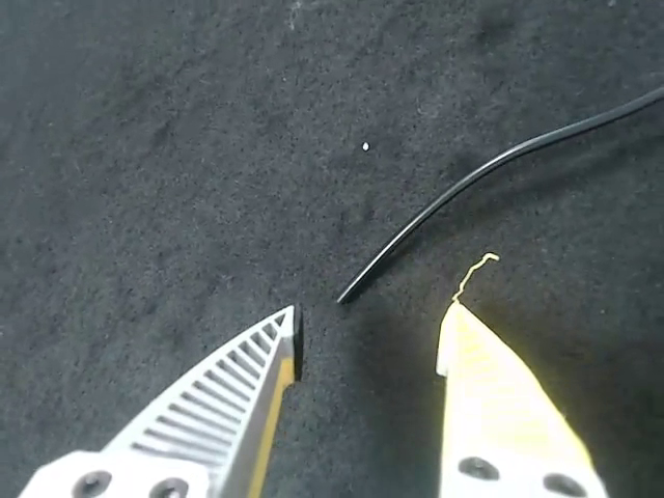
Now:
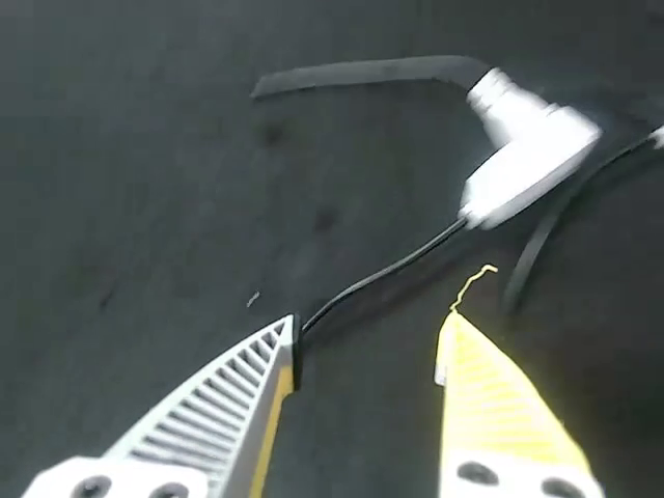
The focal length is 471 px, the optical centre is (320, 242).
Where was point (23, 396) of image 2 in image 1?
[65, 256]
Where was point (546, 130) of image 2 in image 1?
out of view
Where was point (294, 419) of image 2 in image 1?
[414, 339]
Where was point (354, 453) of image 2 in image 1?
hidden
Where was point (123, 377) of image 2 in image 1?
[188, 248]
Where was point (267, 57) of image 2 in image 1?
out of view
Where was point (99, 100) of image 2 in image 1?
out of view
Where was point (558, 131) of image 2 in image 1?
out of view
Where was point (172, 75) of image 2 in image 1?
out of view
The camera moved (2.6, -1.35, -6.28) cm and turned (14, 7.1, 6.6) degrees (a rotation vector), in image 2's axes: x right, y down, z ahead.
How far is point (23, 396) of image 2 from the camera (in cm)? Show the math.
In image 1: (65, 256)
Lens distortion: small
With the camera's turn undone = (65, 256) rotated by (-14, -7.1, -6.6) degrees = (-21, 418)
Disparity in x = -21 − 23 = -44 px
Pixels from centre = -21 − 320 = -341 px
Depth = (focal length × move right − pixels from centre × move ahead) ÷ disparity = (471 × 2.6 − (-341) × (-6.28)) ÷ (-44) = (1224.6 − 2141.48) ÷ (-44) = -916.88 ÷ (-44) = 20.8 cm
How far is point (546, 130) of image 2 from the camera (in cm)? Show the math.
In image 1: out of view, so can't triangulate
Estimated depth ≈ 19.2 cm
